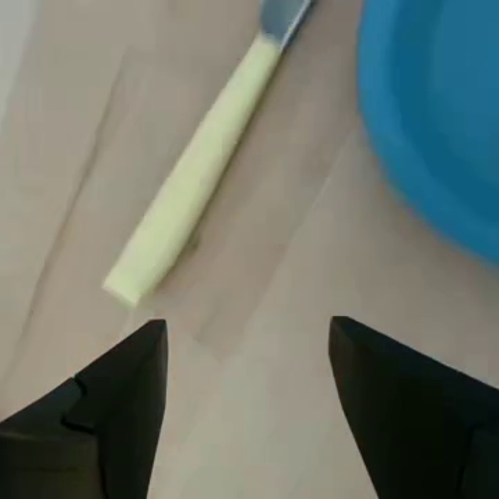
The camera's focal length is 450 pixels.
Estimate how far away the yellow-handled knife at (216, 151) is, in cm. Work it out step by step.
Actual size ≈ 1.7 cm
Edge pixels: (191, 137), (231, 159)
Size in pixels = √((231 - 191)² + (159 - 137)²) = 46 px
Distance = focal length · actual size / size in pixels = 450 · 1.7 / 46 = 16.6 cm
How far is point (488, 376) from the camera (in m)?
0.15
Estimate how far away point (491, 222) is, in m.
0.13
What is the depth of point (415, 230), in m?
0.15
